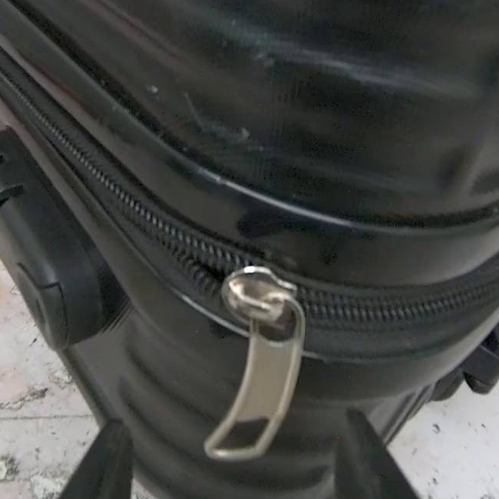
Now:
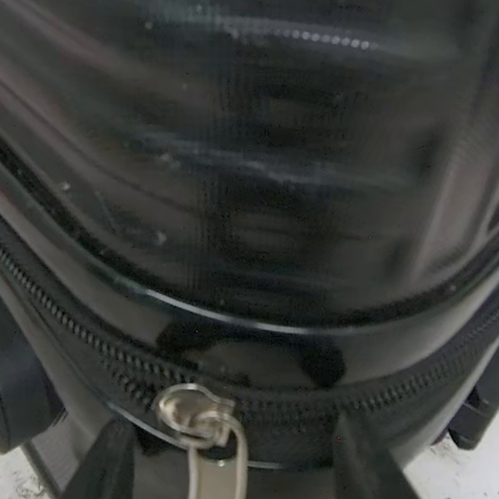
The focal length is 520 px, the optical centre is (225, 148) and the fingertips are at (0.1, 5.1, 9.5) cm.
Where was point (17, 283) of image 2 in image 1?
[94, 182]
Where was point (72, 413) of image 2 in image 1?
[134, 304]
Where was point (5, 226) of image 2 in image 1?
[83, 132]
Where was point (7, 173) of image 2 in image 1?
[90, 82]
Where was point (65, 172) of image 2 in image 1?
[154, 75]
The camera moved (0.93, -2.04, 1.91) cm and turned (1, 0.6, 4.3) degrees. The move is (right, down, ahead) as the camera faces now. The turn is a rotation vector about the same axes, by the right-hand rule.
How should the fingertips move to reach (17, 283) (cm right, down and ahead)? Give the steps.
In image 1: (94, 182)
Lens distortion: small, but non-square pixels can throw off triangulation
Estimated depth ≈ 12.1 cm
Right of the camera ≈ -4.9 cm
Down from the camera ≈ 2.9 cm
Offset = (right, down, depth) - fingertips = (-4.9, 2.9, 12.1) - (0.1, 5.1, 9.5) = (-5.0, -2.2, 2.6) cm
Between the fingers? no
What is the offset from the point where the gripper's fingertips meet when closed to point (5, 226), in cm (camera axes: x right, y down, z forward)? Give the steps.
In image 1: (83, 132)
Lens distortion: small, but non-square pixels can throw off triangulation
Estimated depth ≈ 12.2 cm
Right of the camera = (x - centre x) * depth / focal length = (5 - 225) * 12.2 / 520 = -5.2 cm
Down from the camera = (y - centre y) * depth / focal length = (226 - 148) * 12.2 / 520 = 1.8 cm
Offset = (right, down, depth) - fingertips = (-5.2, 1.8, 12.2) - (0.1, 5.1, 9.5) = (-5.3, -3.3, 2.7) cm
Between the fingers? no
